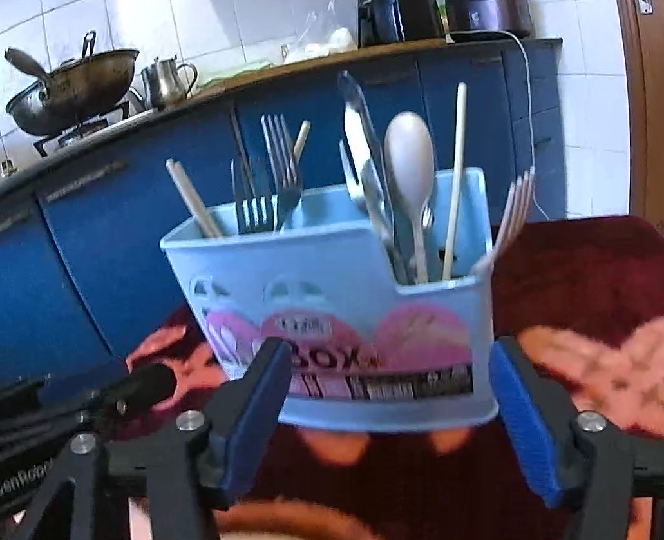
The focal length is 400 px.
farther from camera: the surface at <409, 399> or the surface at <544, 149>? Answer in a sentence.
Between the surface at <409, 399> and the surface at <544, 149>, the object deeper in the scene is the surface at <544, 149>.
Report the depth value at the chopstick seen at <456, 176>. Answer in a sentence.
In this image, the depth of the chopstick seen at <456, 176> is roughly 7.9 inches.
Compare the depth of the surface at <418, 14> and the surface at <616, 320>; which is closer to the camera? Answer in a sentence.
Of the surface at <418, 14> and the surface at <616, 320>, the shallower in depth is the surface at <616, 320>.
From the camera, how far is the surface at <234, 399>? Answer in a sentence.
The surface at <234, 399> appears at a camera distance of 3.6 inches.
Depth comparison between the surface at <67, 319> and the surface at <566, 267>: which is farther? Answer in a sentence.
For the surface at <67, 319> versus the surface at <566, 267>, the deeper object is the surface at <67, 319>.
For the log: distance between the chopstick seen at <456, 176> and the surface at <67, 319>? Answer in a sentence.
Measured in 3D, the distance from the chopstick seen at <456, 176> to the surface at <67, 319> is 26.4 inches.
